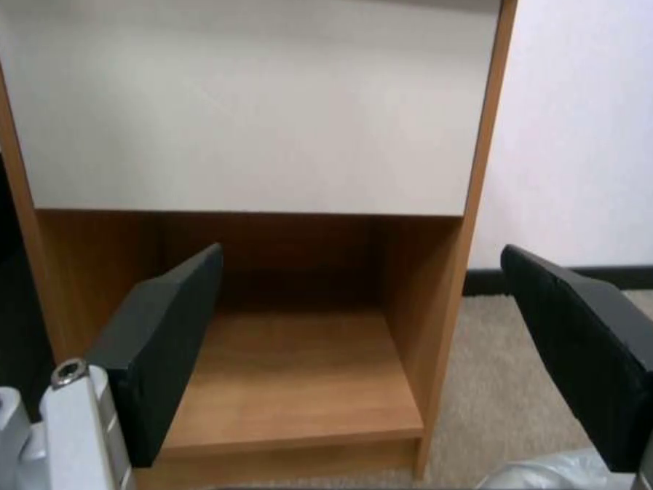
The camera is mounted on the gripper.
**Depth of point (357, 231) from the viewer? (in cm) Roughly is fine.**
Close to 65 cm.

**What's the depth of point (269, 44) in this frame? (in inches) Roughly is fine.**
10 in.

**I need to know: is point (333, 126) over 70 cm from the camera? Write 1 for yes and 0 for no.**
0

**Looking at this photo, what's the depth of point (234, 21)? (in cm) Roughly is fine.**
About 24 cm.

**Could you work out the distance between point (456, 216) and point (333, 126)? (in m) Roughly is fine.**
roughly 0.14 m

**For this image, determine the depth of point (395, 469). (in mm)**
Its depth is about 459 mm.

